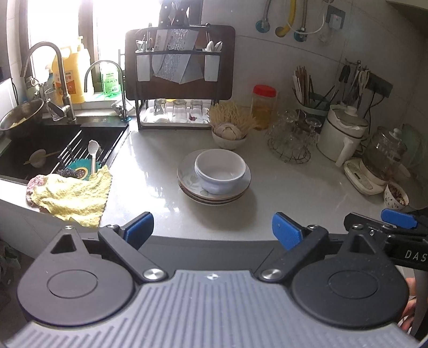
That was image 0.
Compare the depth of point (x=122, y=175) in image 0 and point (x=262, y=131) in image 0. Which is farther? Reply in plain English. Checking point (x=122, y=175) in image 0 against point (x=262, y=131) in image 0, the farther from the camera turns out to be point (x=262, y=131) in image 0.
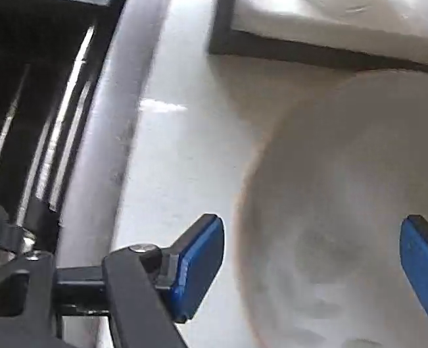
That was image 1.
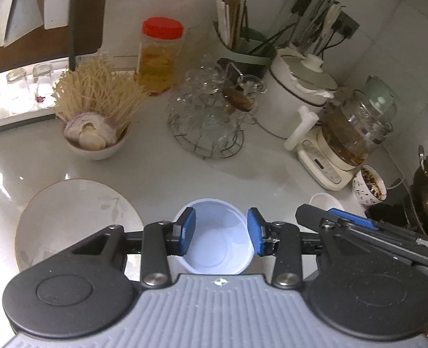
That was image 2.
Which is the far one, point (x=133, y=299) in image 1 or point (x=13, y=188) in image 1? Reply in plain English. Measured from the camera, the farther of point (x=133, y=299) in image 1 and point (x=13, y=188) in image 1 is point (x=13, y=188) in image 1.
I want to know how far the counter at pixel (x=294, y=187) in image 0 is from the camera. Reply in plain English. From where the picture was taken, the counter at pixel (x=294, y=187) in image 0 is about 561 mm away.
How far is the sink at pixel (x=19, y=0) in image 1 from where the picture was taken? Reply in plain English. The distance between the lens and the sink at pixel (x=19, y=0) in image 1 is 273 mm.
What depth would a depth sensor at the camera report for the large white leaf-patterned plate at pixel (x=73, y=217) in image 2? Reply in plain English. Looking through the camera, the large white leaf-patterned plate at pixel (x=73, y=217) in image 2 is about 273 mm away.
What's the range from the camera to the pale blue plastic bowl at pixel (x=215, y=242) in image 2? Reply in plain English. Along the camera's viewing axis, the pale blue plastic bowl at pixel (x=215, y=242) in image 2 is 340 mm out.
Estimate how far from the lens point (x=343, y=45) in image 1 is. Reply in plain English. Along the camera's viewing axis, point (x=343, y=45) in image 1 is 259 mm out.
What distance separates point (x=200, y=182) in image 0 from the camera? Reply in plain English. Point (x=200, y=182) in image 0 sits 463 mm from the camera.
